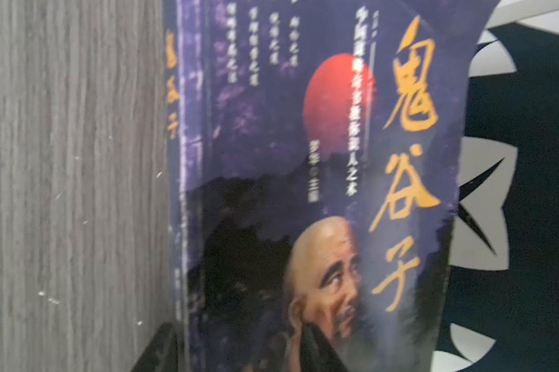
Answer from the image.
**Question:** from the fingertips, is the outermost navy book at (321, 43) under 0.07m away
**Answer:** No

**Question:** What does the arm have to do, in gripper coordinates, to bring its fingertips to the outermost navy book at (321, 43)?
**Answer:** 0.029m right, 0.072m up, 0.054m forward

